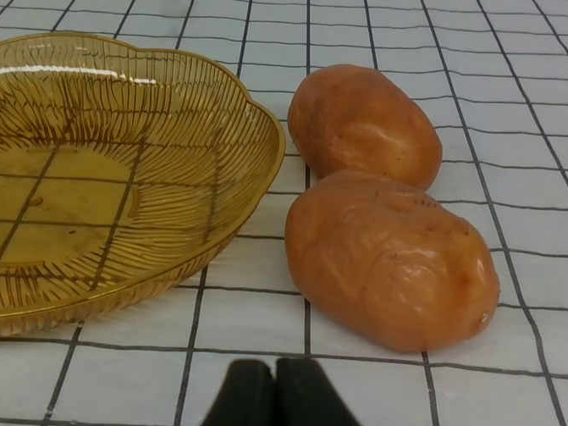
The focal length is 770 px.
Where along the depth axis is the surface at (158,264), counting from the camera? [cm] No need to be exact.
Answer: 36 centimetres
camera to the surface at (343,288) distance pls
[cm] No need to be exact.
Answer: 31 centimetres
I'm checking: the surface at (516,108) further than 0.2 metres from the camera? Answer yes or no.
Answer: yes
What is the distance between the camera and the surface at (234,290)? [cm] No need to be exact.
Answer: 35 centimetres
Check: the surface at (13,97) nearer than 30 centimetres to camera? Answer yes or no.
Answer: no
